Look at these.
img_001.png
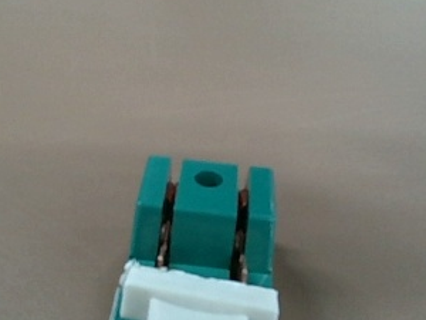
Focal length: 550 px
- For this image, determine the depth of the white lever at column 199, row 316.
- Estimated at 127 mm.
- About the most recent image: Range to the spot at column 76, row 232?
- The depth is 217 mm.
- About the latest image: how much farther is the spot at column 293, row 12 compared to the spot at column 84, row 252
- Roughly 264 mm.
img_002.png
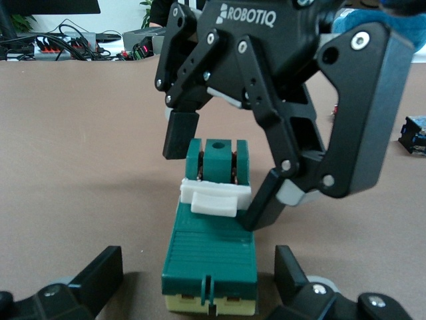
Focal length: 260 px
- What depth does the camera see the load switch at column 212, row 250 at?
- 126 mm, roughly.
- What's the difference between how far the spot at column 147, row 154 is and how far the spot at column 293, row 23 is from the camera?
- Around 160 mm deeper.
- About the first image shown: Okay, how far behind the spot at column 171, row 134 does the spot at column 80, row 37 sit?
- About 99 mm.
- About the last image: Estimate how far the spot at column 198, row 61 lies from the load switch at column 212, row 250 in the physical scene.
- ~101 mm
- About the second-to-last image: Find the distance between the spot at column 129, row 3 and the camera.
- Around 456 mm.
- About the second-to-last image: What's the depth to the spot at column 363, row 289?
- Somewhere near 206 mm.
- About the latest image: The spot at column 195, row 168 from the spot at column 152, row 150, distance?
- They're about 119 mm apart.
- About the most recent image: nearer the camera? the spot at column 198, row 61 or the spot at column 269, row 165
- That's the spot at column 198, row 61.
